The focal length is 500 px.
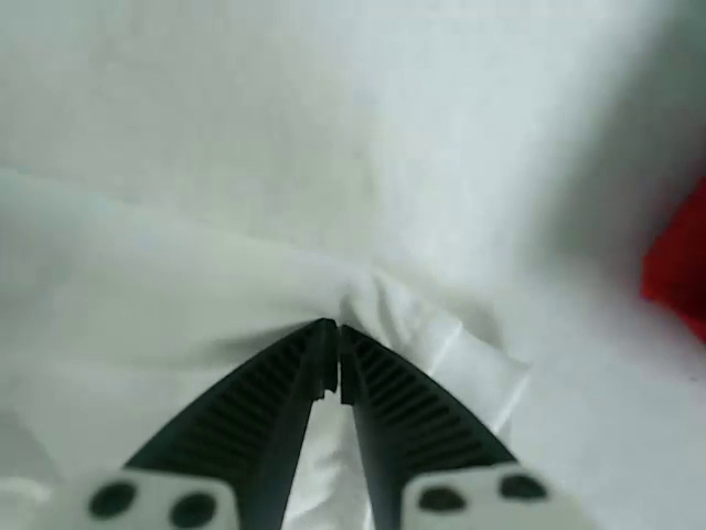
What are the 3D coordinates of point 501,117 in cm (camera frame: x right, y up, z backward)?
(3.0, 3.3, -11.0)

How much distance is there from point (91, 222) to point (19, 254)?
1.8 cm

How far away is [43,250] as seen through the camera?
11.1 centimetres

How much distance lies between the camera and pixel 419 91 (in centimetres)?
10.8

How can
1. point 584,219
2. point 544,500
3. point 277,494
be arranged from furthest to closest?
point 584,219, point 277,494, point 544,500

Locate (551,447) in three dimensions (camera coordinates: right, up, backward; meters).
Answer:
(0.048, -0.047, -0.129)

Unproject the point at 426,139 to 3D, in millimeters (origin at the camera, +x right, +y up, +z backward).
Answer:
(14, 28, -110)

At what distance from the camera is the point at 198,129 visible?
10.7 centimetres

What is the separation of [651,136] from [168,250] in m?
0.112

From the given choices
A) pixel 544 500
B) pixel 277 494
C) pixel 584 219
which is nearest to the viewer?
pixel 544 500

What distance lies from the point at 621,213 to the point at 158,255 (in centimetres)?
10.7

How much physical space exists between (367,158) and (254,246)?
33 mm

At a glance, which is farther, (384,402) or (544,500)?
(384,402)

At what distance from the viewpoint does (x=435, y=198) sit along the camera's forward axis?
113mm

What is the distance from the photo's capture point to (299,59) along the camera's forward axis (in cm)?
10.5

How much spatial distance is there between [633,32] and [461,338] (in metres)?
0.077

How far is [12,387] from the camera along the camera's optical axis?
0.388 feet

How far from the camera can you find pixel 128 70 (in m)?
0.104

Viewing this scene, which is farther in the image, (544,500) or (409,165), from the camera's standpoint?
(409,165)

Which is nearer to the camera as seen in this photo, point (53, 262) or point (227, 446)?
point (227, 446)

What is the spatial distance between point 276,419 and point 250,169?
0.174 ft

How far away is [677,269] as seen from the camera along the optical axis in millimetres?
100

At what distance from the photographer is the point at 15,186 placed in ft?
0.354
